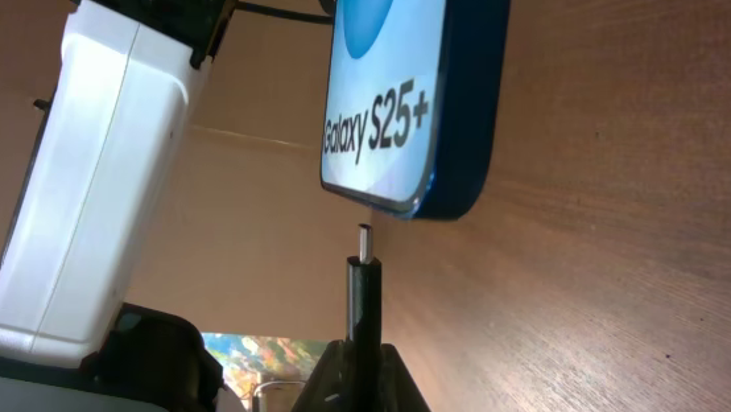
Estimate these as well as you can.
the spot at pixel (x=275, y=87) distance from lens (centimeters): 76.7
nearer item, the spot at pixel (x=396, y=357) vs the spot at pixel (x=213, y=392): spot at pixel (x=396, y=357)
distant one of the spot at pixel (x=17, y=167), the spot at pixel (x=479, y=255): spot at pixel (x=17, y=167)
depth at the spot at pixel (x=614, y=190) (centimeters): 32.9
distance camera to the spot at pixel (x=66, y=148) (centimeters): 19.9
